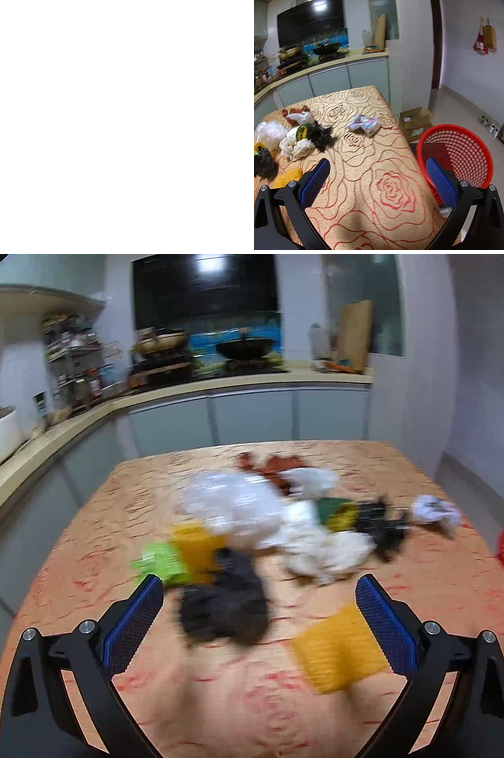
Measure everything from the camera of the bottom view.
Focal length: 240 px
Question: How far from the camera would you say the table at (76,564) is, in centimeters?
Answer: Maybe 25 centimeters.

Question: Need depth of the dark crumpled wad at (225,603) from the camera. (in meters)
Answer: Somewhere near 0.15 meters.

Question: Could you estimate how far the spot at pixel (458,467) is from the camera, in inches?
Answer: That's 63 inches.

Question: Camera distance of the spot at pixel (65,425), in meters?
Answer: Approximately 0.64 meters.

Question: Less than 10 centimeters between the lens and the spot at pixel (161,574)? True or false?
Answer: false

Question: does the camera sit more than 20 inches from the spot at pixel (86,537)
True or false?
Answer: false

